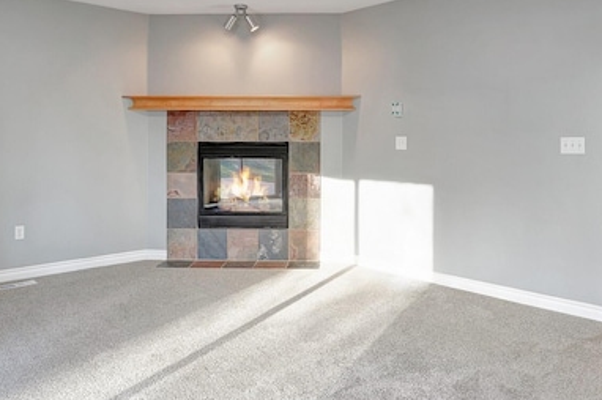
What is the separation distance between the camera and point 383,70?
4424mm

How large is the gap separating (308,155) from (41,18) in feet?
8.32

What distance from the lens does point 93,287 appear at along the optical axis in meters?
4.21

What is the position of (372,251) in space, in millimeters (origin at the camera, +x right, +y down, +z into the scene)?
(650, 447, 4715)

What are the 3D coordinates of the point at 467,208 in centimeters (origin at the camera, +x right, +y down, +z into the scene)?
(127, 6, 394)

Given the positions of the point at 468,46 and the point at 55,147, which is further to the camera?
the point at 55,147

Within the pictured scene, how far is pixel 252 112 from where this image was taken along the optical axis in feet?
16.0

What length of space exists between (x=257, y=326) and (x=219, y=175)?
82.7 inches

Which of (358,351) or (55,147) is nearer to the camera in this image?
(358,351)

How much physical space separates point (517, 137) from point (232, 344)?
2.34 metres

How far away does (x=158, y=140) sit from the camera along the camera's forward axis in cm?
500

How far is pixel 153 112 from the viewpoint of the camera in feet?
16.3

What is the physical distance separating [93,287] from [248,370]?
201 centimetres

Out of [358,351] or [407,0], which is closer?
[358,351]

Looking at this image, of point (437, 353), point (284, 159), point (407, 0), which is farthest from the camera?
point (284, 159)

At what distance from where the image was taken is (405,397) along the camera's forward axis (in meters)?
2.41

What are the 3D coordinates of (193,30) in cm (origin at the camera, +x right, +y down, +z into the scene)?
(-100, -159, 481)

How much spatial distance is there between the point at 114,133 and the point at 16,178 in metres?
0.86

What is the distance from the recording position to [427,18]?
4.02 m

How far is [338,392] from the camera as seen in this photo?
2.47 meters

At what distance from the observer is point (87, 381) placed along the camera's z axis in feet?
8.65

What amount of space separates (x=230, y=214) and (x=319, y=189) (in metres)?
0.87

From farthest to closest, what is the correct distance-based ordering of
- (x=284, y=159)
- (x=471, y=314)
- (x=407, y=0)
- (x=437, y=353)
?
(x=284, y=159)
(x=407, y=0)
(x=471, y=314)
(x=437, y=353)
